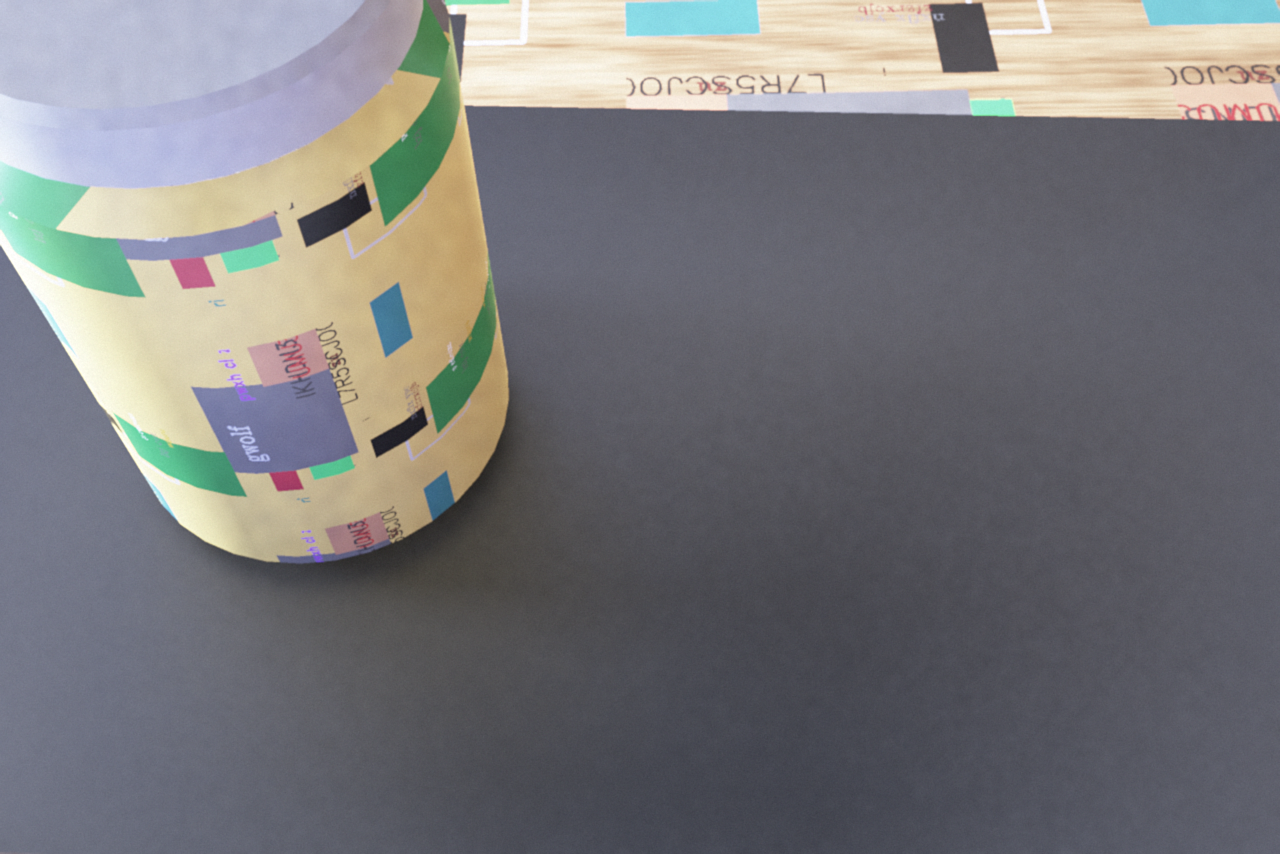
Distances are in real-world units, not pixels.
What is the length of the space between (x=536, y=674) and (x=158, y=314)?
0.346 feet

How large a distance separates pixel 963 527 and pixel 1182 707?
0.06 m

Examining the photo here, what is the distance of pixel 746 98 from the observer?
771 mm

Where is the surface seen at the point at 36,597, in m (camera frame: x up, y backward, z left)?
(-0.036, -0.277, 0.127)

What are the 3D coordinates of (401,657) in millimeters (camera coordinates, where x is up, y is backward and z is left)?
(-47, -268, 48)

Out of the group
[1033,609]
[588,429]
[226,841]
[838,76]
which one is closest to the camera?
[226,841]

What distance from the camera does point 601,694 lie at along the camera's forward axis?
0.26m

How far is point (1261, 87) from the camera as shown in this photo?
0.77 m

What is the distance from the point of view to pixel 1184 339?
0.31 meters

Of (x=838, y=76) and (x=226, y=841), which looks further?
(x=838, y=76)

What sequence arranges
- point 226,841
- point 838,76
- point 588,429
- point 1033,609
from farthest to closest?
point 838,76
point 588,429
point 1033,609
point 226,841

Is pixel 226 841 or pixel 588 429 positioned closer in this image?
pixel 226 841

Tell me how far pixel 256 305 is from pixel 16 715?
0.11 m

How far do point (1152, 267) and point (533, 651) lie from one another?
0.585ft

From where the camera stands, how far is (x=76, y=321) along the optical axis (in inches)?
8.46

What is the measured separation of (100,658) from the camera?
0.883 feet

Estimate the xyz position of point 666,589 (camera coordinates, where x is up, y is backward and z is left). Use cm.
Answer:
(-3.4, -27.6, -0.6)

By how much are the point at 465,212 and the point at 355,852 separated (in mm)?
120

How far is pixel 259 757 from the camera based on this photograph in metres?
0.26

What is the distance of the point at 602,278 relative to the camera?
0.32m

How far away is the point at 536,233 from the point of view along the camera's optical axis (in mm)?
332

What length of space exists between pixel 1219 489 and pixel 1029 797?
0.281 ft
